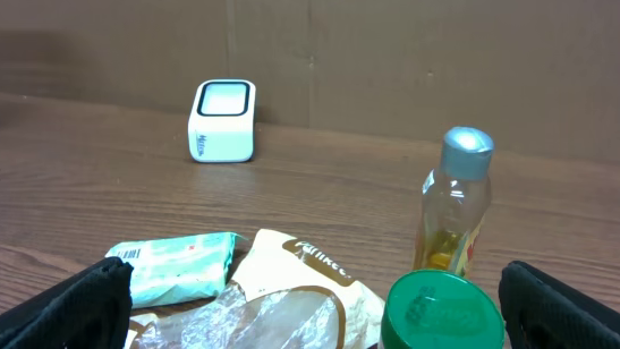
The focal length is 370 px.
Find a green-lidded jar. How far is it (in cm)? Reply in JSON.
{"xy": [442, 314], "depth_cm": 20.6}
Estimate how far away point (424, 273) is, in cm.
23.1
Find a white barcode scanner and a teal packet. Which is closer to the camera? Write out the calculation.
White barcode scanner: pixel (222, 109), depth ≈ 52.6 cm
Teal packet: pixel (180, 264), depth ≈ 31.2 cm
Compare the depths: 31.2 < 52.6
Closer: teal packet
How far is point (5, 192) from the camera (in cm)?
44.4
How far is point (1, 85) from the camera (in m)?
0.802
